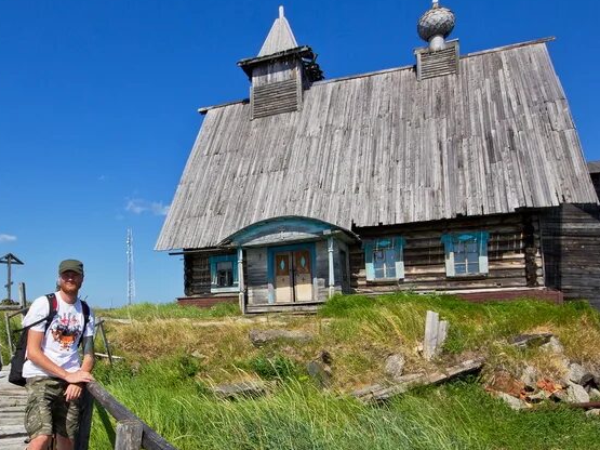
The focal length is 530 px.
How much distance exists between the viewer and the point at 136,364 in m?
11.1

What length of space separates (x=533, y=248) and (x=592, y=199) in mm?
1963

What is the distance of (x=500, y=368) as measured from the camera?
389 inches

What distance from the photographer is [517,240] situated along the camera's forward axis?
16636 millimetres

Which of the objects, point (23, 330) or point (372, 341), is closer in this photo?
point (23, 330)

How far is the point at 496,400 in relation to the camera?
9011 mm

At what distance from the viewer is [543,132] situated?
1777cm

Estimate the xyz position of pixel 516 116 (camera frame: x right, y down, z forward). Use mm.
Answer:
(6681, -3353, 18483)

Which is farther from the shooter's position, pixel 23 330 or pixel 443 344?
pixel 443 344

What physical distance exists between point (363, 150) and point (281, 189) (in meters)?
3.14

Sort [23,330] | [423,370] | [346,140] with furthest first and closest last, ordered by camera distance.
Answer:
[346,140], [423,370], [23,330]

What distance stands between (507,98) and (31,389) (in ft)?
60.5

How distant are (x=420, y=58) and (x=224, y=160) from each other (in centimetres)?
818

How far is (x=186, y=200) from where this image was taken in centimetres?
1981

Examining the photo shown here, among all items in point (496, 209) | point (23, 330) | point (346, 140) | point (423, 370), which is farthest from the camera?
point (346, 140)

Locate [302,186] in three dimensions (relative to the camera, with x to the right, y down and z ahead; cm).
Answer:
(-1, -130, 1885)

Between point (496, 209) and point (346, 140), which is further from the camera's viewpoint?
point (346, 140)

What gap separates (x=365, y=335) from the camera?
1120 cm

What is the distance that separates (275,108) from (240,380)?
14.8 meters

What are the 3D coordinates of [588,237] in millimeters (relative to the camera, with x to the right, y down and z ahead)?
(10277, 570, 21163)

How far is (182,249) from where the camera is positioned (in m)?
18.8

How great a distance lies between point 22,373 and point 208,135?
1906cm

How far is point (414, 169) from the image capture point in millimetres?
18099
